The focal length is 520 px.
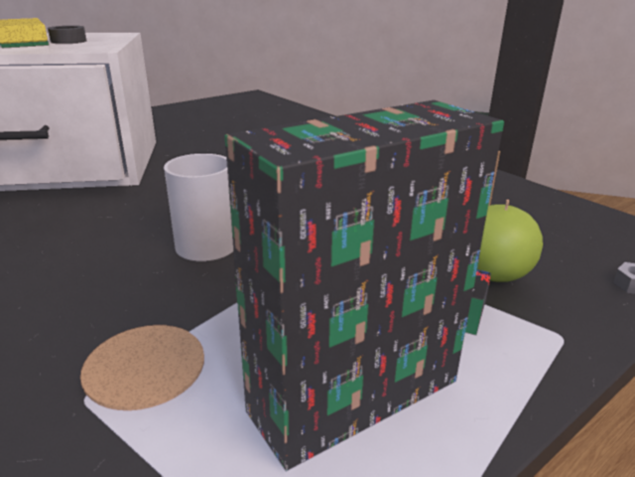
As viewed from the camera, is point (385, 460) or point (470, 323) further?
point (470, 323)

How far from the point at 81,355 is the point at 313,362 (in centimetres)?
23.1

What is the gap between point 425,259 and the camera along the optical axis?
0.322 metres

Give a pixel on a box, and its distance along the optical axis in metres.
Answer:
[354,264], 0.290 metres

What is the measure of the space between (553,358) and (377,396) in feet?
0.566

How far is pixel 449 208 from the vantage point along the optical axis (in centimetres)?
31.5

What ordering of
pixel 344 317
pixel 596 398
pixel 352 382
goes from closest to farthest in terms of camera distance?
pixel 344 317, pixel 352 382, pixel 596 398

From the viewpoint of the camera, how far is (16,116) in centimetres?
66.9

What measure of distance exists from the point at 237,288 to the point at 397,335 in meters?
0.107

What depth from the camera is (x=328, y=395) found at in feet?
1.068

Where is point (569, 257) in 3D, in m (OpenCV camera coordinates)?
(0.278, 0.021, 0.578)

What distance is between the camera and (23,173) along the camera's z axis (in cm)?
70.5

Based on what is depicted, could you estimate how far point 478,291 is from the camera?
17.64 inches

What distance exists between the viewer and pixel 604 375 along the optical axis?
41.7 cm

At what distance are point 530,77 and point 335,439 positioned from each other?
5.414 ft

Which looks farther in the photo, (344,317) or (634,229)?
(634,229)

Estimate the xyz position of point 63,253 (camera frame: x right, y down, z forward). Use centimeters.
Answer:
(-27.8, 1.7, 57.4)

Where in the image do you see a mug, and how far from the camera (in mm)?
(199, 206), 534 mm

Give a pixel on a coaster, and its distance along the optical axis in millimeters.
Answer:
(142,368), 411 millimeters

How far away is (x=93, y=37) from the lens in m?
0.782
